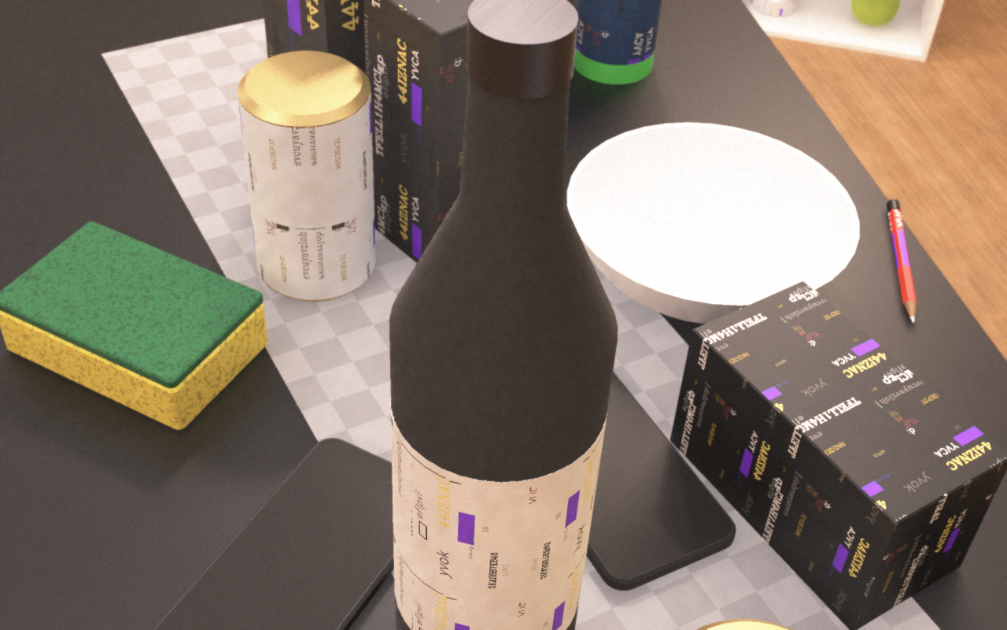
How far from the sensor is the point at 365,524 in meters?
0.584

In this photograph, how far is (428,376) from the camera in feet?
1.324

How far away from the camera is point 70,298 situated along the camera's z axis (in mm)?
644

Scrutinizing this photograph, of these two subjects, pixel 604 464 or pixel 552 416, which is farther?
pixel 604 464

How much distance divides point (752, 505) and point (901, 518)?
0.094 m

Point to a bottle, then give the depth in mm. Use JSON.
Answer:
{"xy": [501, 355], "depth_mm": 393}

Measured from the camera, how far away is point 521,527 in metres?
0.441

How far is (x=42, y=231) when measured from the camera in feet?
2.417

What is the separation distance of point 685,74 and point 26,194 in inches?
17.27

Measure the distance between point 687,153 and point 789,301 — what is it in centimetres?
18.5

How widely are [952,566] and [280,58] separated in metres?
0.408

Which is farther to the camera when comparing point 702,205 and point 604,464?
point 702,205

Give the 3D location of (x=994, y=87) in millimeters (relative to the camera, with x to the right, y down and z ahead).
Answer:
(817, -378, 2140)

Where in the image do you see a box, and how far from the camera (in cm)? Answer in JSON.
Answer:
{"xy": [833, 451], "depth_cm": 53.7}

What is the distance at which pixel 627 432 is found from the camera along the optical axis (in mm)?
632

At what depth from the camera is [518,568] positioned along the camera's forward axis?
458mm

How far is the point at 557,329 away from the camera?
15.55 inches

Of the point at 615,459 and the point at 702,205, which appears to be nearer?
the point at 615,459

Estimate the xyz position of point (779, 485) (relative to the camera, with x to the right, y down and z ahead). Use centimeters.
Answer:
(12.3, 7.6, 57.1)
